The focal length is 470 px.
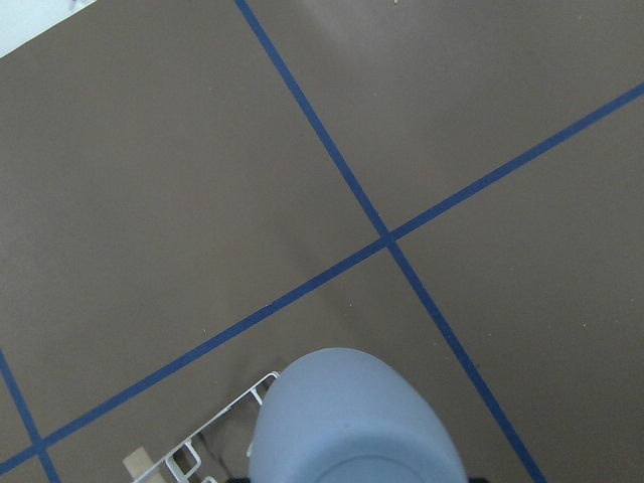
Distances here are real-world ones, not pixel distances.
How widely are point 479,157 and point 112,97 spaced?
0.395m

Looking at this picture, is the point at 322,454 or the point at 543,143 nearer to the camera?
the point at 322,454

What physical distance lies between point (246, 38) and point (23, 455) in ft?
1.595

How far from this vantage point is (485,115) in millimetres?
472

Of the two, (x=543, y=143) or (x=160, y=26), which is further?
(x=160, y=26)

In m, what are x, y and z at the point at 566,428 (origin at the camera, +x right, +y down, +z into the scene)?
(0.223, 0.169, 0.426)

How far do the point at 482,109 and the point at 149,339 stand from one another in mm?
408

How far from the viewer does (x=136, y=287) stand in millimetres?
478

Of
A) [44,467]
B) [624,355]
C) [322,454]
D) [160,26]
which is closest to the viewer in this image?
[322,454]

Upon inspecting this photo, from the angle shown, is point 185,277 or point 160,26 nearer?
point 185,277

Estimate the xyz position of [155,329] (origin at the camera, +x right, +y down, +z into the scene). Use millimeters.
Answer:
(-168, 87, 470)

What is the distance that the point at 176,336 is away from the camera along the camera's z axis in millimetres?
468

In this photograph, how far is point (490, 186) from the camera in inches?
18.17

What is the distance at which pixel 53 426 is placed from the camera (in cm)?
46.6

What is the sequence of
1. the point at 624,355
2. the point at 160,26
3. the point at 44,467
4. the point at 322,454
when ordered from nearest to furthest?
the point at 322,454
the point at 624,355
the point at 44,467
the point at 160,26

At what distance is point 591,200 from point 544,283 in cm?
9.3

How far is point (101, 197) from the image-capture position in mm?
494

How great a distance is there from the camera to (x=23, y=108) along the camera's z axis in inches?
20.30

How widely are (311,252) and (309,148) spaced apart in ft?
0.353

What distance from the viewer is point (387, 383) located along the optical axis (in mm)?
184

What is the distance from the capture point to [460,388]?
438mm

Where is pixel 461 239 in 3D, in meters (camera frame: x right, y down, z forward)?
(0.136, -0.003, 0.457)

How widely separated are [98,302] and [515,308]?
0.415 meters
